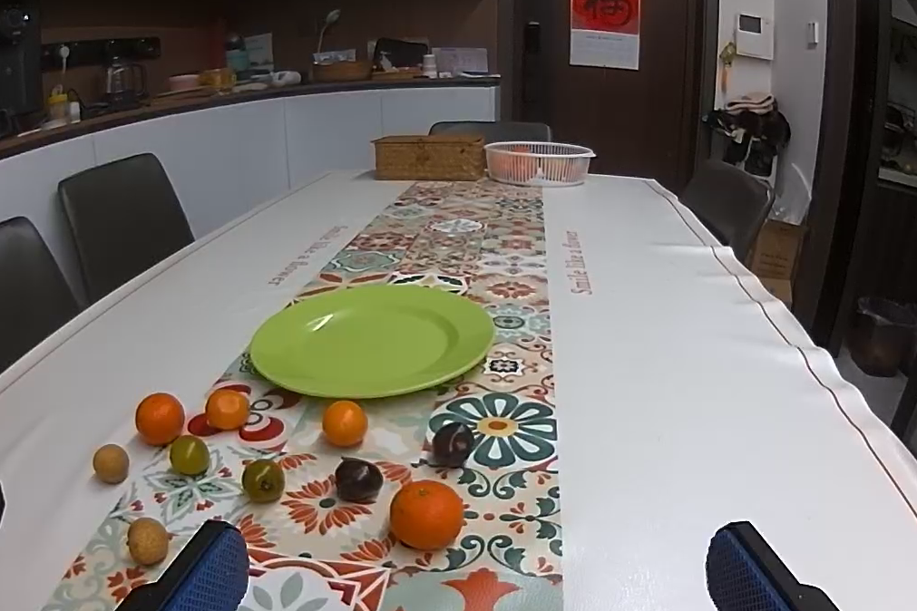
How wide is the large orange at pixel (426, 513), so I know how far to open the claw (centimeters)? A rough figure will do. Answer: About 4 centimeters
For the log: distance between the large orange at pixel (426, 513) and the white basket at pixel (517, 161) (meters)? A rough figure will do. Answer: About 1.07 meters
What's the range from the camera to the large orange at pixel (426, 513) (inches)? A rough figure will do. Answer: About 11 inches
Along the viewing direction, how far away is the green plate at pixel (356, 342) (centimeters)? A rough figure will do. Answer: About 51 centimeters
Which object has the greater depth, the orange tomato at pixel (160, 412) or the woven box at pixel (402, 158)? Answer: The woven box
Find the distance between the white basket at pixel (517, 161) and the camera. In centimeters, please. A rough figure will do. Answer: About 121 centimeters
